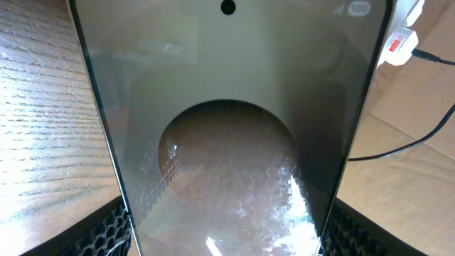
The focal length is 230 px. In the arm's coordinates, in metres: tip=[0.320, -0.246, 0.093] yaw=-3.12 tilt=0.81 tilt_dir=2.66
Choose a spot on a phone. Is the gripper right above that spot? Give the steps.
Phone: pixel (231, 78)
Going straight down, the gripper lands at: (227, 210)
Gap right in the picture ≈ 0.018 m
Gap up in the picture ≈ 0.048 m
Picture right, in the arm's axes = (cos(yaw), sin(yaw)) = (cos(-3.12), sin(-3.12)) = (-1.000, -0.022)
Picture up, in the arm's axes = (-sin(yaw), cos(yaw)) = (0.022, -1.000)
Move = gap right × picture right + gap up × picture up = 0.018 × (-1.000, -0.022) + 0.048 × (0.022, -1.000) = (-0.017, -0.048) m
Target = tip + move = (0.320, -0.246) + (-0.017, -0.048) = (0.303, -0.294) m
Distance to move = √((-0.017)² + (-0.048)²) = 0.051 m
Lined up (within 0.02 m)? 0.051 ≥ 0.02, so no
